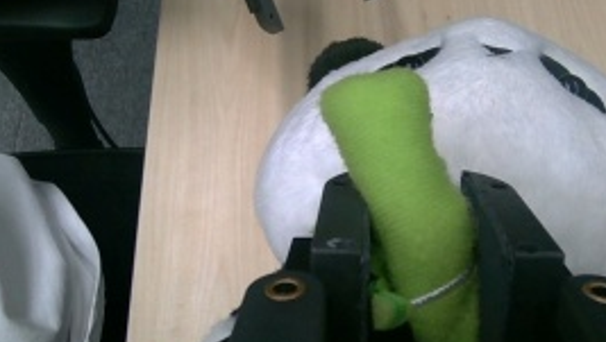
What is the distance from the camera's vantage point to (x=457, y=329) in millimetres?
91

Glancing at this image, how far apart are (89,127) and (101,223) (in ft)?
0.725

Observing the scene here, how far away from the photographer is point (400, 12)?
0.495 m

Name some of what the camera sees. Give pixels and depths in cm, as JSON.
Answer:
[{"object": "green bamboo stalk", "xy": [400, 189], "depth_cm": 9.0}, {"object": "black-and-white panda plush", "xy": [520, 141], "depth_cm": 11.1}]

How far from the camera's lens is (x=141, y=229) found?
420mm

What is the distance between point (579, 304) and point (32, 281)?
478mm

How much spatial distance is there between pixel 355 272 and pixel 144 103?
124.0cm

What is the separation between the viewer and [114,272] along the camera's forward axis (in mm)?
519

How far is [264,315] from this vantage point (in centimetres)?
6.6

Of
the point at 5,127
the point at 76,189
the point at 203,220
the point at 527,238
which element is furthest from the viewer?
the point at 5,127

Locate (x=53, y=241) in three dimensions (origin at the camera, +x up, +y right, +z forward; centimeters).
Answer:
(-6.6, -23.0, 48.7)

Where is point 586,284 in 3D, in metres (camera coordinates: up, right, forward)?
(-0.017, 0.042, 0.067)

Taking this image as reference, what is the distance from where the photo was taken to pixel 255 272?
1.323 feet

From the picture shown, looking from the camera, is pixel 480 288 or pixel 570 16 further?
pixel 570 16

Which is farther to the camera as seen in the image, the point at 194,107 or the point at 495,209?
the point at 194,107

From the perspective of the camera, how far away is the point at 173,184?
1.428ft

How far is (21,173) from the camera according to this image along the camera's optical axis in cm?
51.2

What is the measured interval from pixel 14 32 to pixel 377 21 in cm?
32.7
